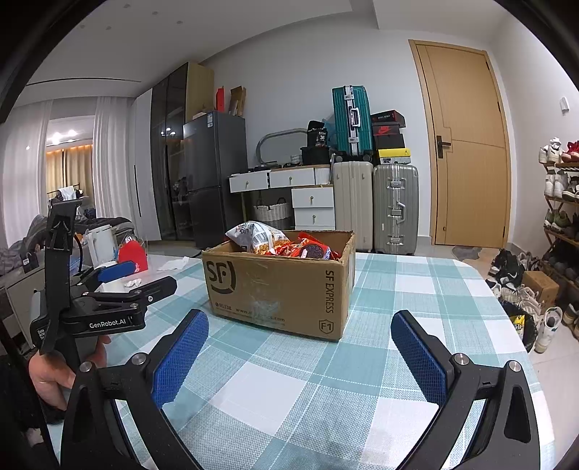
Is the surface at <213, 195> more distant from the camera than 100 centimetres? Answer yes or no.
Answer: Yes
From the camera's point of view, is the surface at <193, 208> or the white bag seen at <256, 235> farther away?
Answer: The surface at <193, 208>
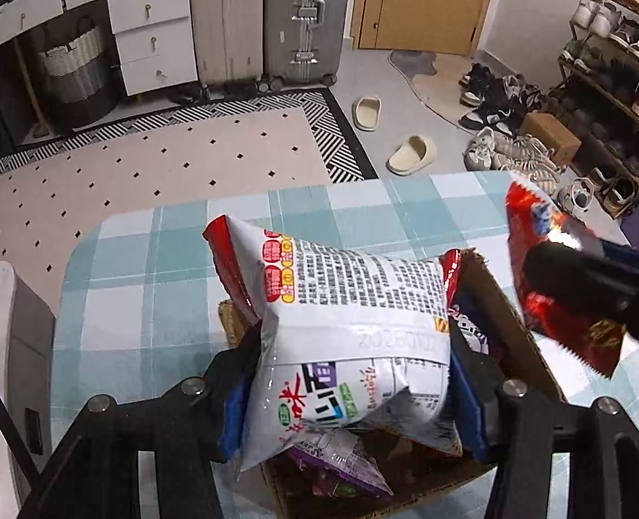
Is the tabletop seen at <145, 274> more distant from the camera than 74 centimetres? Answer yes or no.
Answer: No
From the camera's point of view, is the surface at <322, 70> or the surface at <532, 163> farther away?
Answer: The surface at <322, 70>
